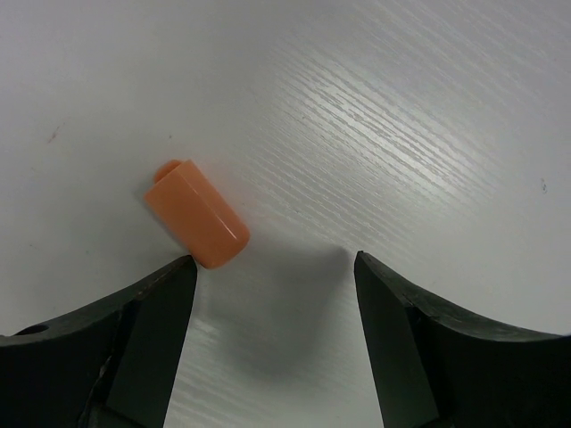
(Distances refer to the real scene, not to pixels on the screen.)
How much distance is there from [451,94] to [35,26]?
164mm

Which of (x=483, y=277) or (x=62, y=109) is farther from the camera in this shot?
(x=483, y=277)

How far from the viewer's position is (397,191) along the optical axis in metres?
0.15

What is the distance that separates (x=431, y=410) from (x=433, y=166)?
0.349 feet

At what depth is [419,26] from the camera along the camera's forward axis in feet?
0.47

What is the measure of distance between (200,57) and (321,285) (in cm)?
10.6

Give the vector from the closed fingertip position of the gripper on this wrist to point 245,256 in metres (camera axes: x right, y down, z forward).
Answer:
(-0.012, -0.002, 0.002)

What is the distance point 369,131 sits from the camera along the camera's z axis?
147 millimetres

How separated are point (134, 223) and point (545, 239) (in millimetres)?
185

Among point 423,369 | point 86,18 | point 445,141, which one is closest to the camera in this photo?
point 423,369

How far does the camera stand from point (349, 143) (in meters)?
0.15

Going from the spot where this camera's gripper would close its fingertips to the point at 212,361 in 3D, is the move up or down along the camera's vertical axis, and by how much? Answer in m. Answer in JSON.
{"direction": "down", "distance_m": 0.046}

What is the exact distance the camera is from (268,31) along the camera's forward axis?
137mm

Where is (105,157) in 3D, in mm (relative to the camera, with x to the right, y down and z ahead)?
(-72, -23, 138)

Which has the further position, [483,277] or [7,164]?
[483,277]

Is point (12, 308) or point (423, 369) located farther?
point (12, 308)

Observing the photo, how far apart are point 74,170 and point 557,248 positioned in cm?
21.6

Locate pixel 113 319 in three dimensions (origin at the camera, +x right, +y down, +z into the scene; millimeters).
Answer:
(-41, 24, 82)

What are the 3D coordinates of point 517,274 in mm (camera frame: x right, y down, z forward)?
(110, 27, 166)

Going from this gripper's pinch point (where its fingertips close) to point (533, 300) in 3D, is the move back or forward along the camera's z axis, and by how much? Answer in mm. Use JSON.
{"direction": "forward", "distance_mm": 20}

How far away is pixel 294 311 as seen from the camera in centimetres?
15.7

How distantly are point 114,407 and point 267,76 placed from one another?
0.394 feet

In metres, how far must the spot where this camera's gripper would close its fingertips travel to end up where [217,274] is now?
0.03

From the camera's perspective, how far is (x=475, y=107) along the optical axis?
0.15 meters

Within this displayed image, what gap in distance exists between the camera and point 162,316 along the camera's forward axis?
0.11 meters

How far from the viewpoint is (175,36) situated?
0.13 m

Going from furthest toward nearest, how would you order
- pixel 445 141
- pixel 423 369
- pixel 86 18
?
pixel 445 141 → pixel 86 18 → pixel 423 369
